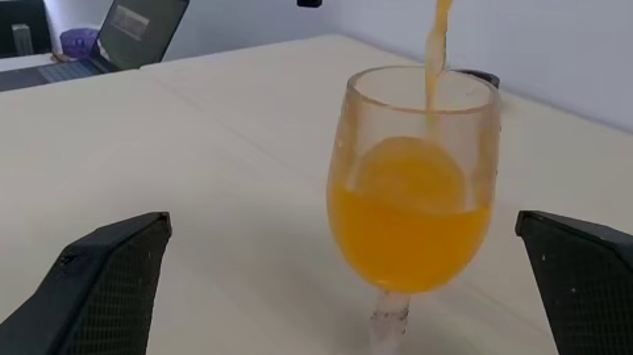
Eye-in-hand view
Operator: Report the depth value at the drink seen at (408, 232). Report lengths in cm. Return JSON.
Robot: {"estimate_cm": 18.6}
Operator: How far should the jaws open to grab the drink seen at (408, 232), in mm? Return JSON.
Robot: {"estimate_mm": 57}
